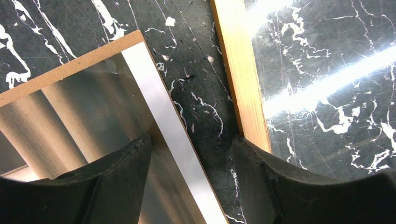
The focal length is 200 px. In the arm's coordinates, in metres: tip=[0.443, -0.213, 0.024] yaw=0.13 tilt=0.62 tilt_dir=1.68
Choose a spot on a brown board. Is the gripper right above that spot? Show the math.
Brown board: at (70, 65)
Where the gripper would land: (191, 136)
Error right in the image ≈ -0.083 m
Error up in the image ≈ 0.052 m
Image right, in the arm's axes = (cos(yaw), sin(yaw)) = (cos(0.13), sin(0.13)) = (0.992, 0.130)
Image up, in the arm's axes = (-sin(yaw), cos(yaw)) = (-0.130, 0.992)
Move = error right × image right + error up × image up = -0.083 × (0.992, 0.130) + 0.052 × (-0.130, 0.992) = (-0.089, 0.041) m
Goal = tip + move = (0.443, -0.213) + (-0.089, 0.041) = (0.354, -0.172) m
Distance to move = √((-0.089)² + 0.041²) = 0.098 m
Lined up (within 0.02 m)? 0.098 ≥ 0.02, so no
